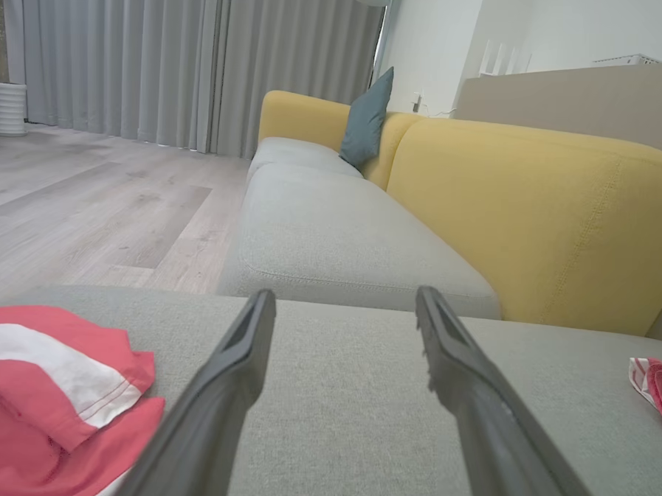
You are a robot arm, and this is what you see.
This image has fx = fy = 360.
The surface at [390, 340] or the surface at [216, 108]: which one is farther away from the camera?
the surface at [216, 108]

From where this photo was taken, how far away is the surface at [73, 105]?
10.8 feet

What is the depth value of the surface at [44, 206]?
5.1 feet

I'm checking: the surface at [88, 169] further than 10 feet from the camera? Yes or no?
no

